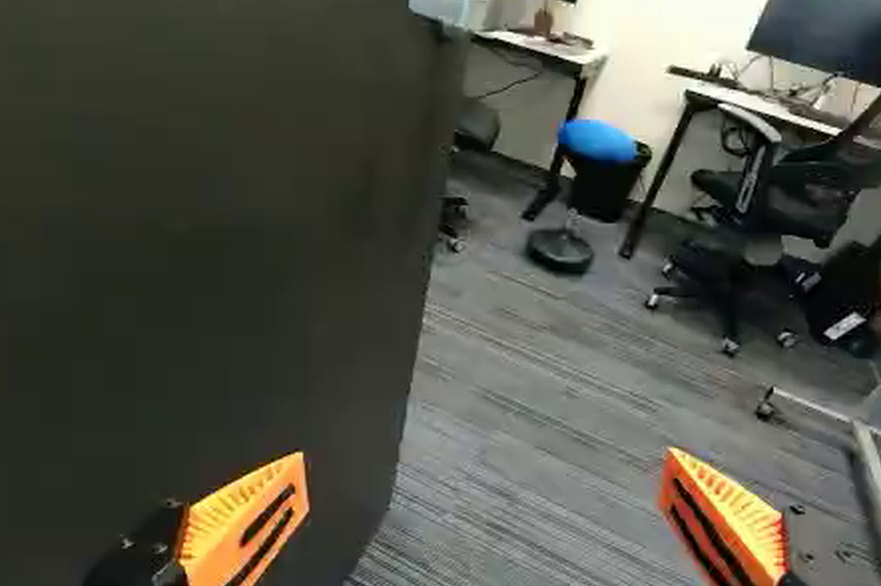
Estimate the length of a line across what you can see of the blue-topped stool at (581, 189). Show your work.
True size ≈ 61.2 cm
Endpoints: (544, 264), (614, 125)
Size in the image = √((614 - 544)² + (264 - 125)²) = 156 px
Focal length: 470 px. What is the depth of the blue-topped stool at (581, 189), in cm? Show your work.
Distance from the camera = focal length · true size / size in the image = 470 · 61.2 / 156 = 184.4 cm
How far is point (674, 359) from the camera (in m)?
1.82
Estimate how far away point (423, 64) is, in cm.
43.5
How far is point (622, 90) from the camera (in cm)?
249.5
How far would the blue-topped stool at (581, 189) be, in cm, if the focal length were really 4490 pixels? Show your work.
Distance from the camera = focal length · true size / size in the image = 4490 · 61.2 / 156 = 1761.5 cm
